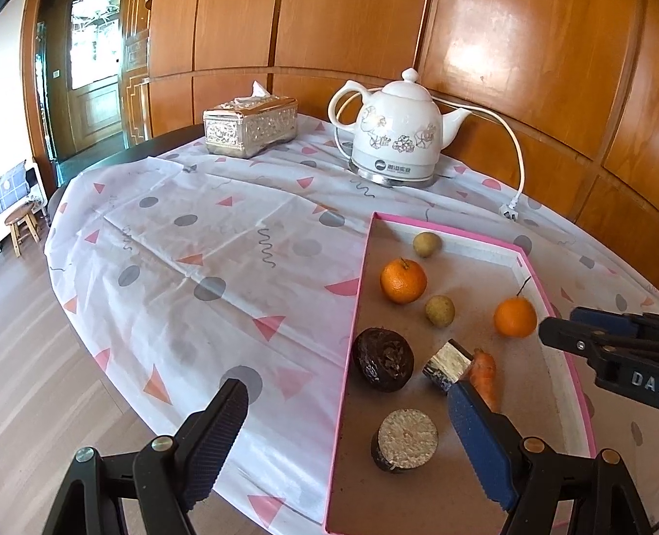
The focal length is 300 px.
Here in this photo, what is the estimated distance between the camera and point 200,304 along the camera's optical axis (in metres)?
0.24

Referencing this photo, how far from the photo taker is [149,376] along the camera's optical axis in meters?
0.20

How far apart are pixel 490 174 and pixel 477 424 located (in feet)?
1.84

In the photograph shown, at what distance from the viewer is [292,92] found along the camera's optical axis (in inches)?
26.21

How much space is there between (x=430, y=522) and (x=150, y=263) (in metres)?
0.33

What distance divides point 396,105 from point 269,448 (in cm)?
46.2

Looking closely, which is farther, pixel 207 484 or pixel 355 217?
pixel 355 217

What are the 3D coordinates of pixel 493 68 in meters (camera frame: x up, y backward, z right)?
(0.379, -0.398, 0.288)

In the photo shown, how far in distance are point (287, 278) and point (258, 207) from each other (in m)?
0.14

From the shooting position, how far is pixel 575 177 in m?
0.40

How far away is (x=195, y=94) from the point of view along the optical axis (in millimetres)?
838

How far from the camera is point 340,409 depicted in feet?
0.49

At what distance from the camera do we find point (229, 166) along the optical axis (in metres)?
0.48

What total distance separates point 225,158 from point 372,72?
0.35 meters

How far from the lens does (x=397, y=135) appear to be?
1.369ft

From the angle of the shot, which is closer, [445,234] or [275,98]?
[445,234]

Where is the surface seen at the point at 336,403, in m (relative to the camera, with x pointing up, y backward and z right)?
(-0.089, -0.183, 0.004)

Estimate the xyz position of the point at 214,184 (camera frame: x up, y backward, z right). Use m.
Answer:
(0.130, -0.426, -0.178)

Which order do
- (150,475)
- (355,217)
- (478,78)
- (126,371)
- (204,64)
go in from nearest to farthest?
(150,475)
(126,371)
(355,217)
(478,78)
(204,64)

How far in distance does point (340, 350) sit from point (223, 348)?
89 millimetres

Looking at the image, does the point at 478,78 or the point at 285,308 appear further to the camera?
the point at 478,78

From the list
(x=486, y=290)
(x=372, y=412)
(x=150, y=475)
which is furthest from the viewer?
(x=486, y=290)

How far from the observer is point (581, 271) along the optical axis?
33.8 cm
